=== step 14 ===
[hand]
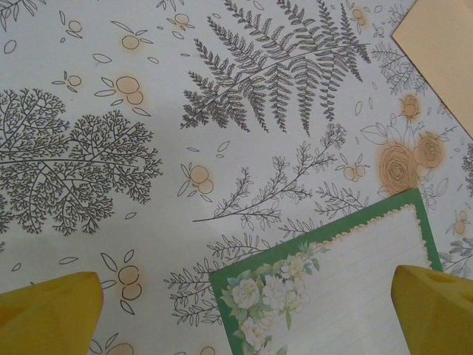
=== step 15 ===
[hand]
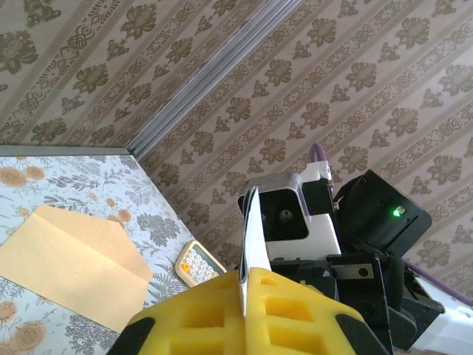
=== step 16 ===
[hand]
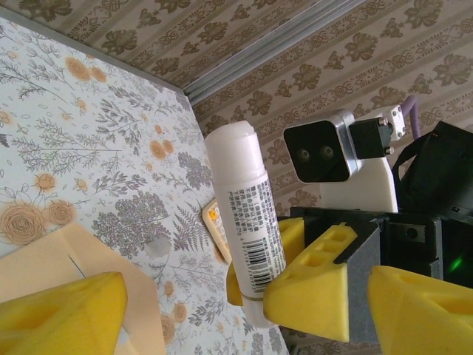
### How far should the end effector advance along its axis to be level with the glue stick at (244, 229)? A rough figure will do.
Roughly 3cm

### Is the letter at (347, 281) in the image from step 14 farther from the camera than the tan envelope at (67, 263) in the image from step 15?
Nope

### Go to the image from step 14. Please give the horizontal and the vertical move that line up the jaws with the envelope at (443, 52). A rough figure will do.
Right: 18cm / up: 6cm

